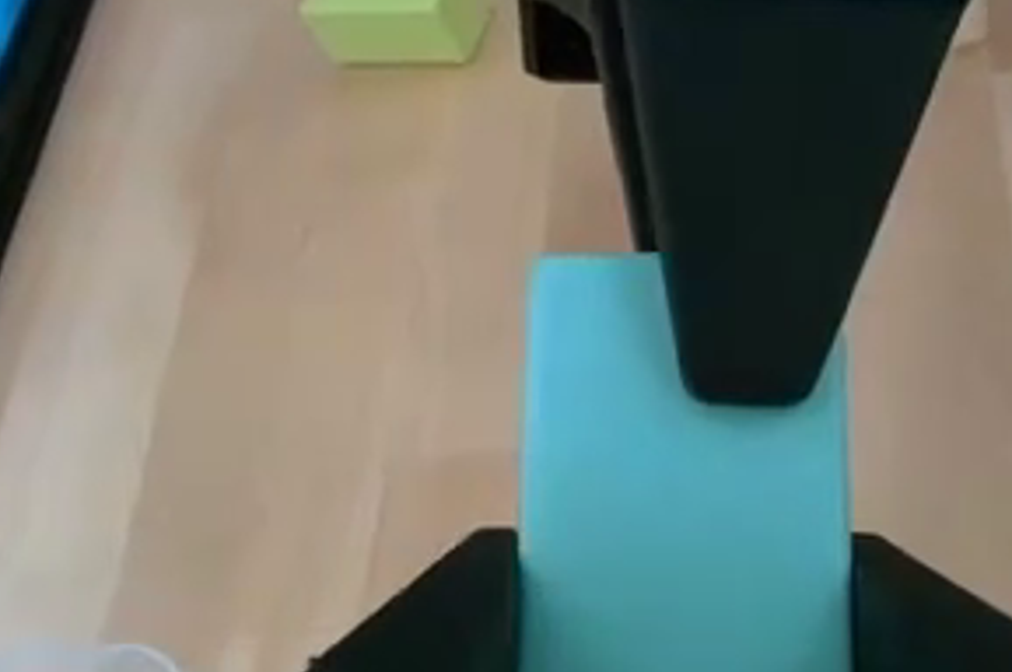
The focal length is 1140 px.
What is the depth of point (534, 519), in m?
0.103
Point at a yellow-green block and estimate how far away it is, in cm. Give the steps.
Position in the image: (393, 5)
Edges: (302, 10), (488, 3)
Apparent size = √((488 − 302)² + (10 − 3)²) = 186 px
Real size ≈ 7.0 cm
Distance = focal length × real size / apparent size = 1140 × 7.0 / 186 = 42.9 cm
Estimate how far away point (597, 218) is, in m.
0.365
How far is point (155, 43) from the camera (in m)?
0.496
